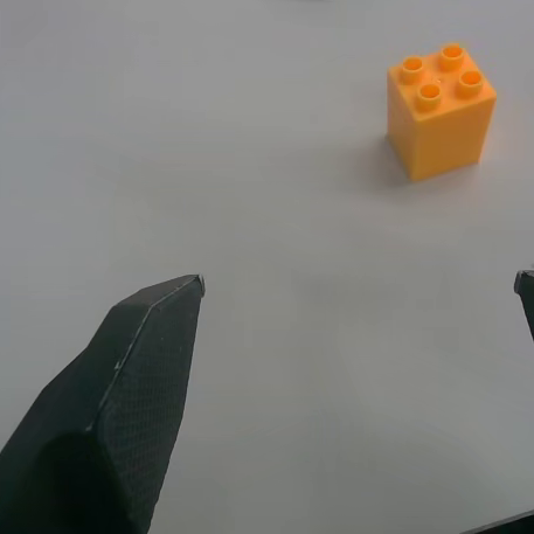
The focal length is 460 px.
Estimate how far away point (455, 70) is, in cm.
17.1
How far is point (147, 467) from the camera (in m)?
0.067
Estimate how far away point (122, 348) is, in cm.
6.4
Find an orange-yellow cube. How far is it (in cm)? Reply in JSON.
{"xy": [441, 96], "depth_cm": 16.3}
